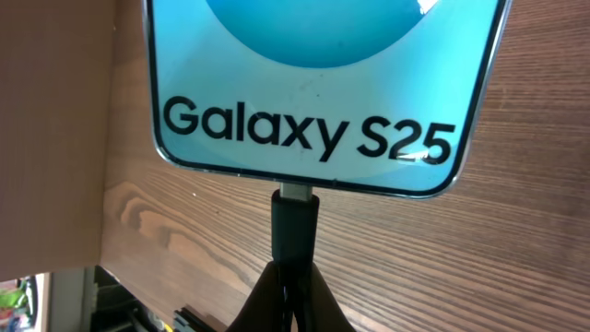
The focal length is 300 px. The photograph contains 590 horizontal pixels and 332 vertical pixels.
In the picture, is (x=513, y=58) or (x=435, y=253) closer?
(x=513, y=58)

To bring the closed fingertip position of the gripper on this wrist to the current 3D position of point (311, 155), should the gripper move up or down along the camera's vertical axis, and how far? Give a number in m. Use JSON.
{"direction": "up", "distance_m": 0.037}

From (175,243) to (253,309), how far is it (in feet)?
1.739

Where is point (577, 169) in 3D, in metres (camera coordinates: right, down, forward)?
(0.203, 0.003, 0.211)

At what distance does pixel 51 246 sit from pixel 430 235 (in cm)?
82.1

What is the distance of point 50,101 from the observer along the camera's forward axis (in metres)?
0.653

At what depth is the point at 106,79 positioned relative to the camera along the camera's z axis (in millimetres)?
728

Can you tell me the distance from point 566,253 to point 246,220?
33.5cm

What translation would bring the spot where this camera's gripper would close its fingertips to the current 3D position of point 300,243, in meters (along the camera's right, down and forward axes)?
(0.002, -0.013, -0.012)

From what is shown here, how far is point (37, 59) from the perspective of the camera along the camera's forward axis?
2.056 ft

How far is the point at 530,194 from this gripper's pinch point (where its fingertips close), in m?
0.225

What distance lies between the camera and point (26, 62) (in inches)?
24.20

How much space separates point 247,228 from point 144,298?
36.4cm

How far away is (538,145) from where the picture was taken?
22.4 centimetres

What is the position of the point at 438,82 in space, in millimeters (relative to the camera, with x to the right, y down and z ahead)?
(27, -15, 54)

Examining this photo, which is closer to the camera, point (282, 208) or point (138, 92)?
point (282, 208)

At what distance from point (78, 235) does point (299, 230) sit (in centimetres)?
85.5

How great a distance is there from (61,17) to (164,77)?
811 millimetres

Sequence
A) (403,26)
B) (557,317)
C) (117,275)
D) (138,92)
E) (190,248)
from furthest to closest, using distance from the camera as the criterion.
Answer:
(117,275) → (138,92) → (190,248) → (557,317) → (403,26)

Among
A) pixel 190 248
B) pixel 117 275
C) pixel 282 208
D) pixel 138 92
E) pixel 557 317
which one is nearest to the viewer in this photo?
pixel 282 208

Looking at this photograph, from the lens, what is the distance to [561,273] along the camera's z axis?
214mm

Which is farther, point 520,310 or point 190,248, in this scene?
point 190,248

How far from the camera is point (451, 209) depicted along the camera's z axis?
25.9 centimetres

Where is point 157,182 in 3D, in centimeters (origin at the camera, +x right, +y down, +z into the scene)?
(-26.5, 3.4, 58.5)

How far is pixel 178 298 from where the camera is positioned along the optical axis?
53.2 cm

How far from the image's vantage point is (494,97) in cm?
24.2

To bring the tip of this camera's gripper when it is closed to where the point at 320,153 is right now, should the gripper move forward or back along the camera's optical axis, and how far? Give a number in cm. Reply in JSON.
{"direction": "back", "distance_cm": 3.3}
